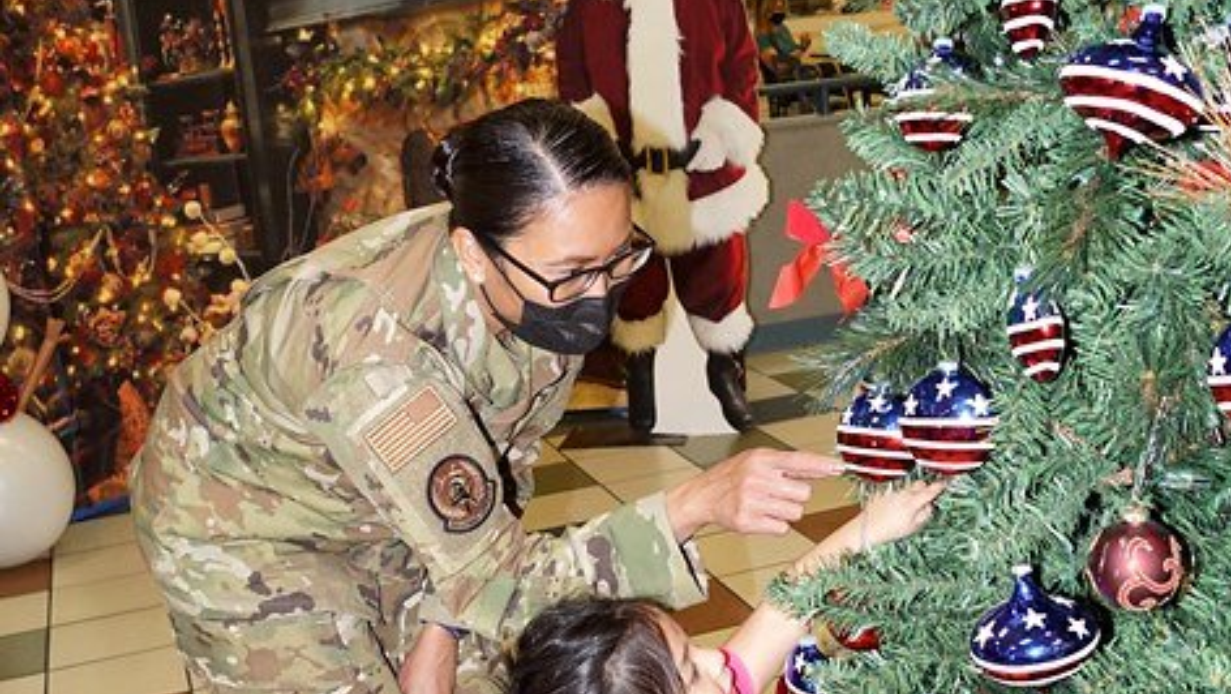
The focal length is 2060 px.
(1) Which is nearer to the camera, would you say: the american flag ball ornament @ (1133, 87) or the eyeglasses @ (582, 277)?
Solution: The american flag ball ornament.
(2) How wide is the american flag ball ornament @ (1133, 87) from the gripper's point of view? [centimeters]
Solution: Approximately 12.9 centimeters.
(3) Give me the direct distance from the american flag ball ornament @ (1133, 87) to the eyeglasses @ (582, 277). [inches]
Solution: Approximately 35.4 inches.
